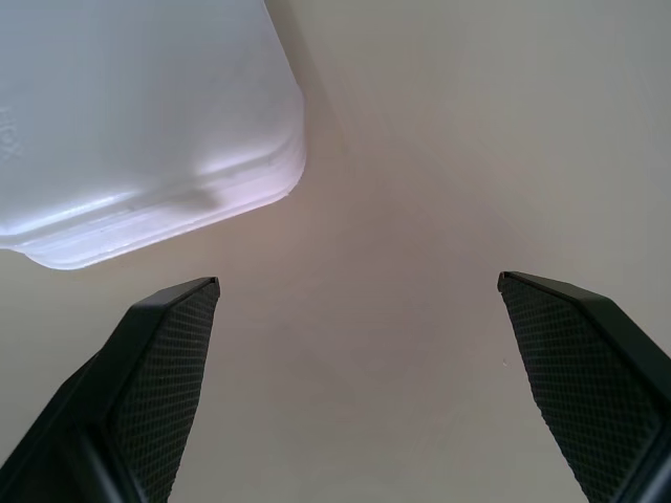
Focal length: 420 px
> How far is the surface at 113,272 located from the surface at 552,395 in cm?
12.0 centimeters
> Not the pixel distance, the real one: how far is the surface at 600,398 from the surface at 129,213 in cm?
11.0 centimeters
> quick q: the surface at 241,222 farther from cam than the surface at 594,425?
yes
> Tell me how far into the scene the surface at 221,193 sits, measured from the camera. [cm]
11.5 centimeters
